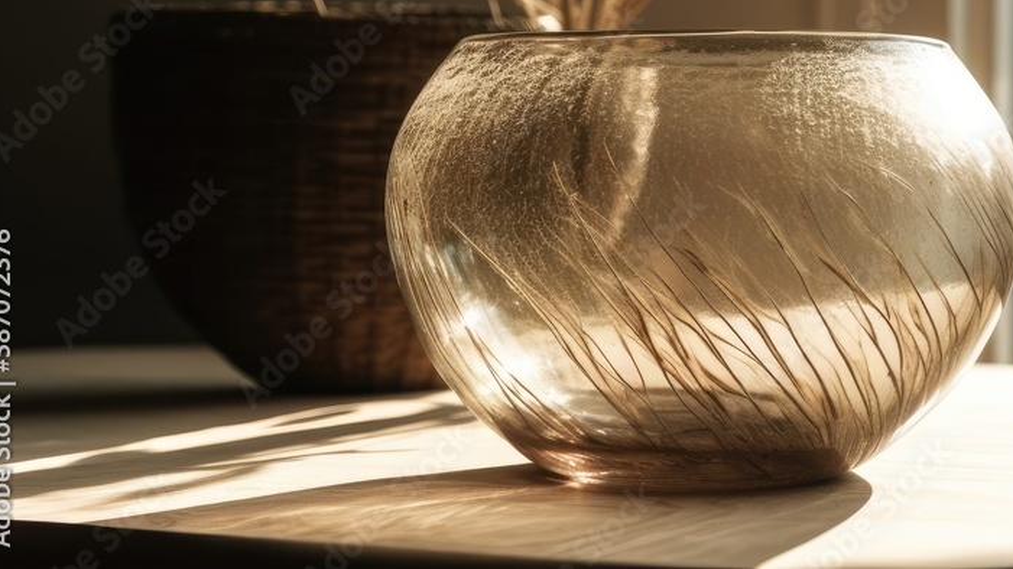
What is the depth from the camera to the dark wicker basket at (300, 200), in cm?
151.4
